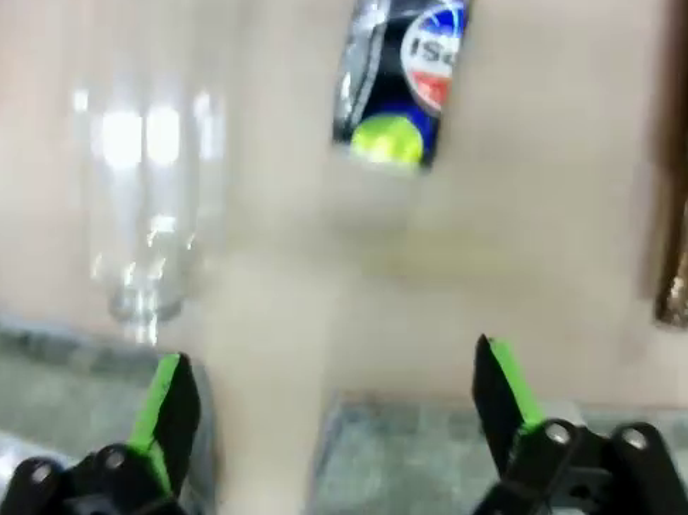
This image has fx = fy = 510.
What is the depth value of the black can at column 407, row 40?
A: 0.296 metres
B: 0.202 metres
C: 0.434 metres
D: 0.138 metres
B
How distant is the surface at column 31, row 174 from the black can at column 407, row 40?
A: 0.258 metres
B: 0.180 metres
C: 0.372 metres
A
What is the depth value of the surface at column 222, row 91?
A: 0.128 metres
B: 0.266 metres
B
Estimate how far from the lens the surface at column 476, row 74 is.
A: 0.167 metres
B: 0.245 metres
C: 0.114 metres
B
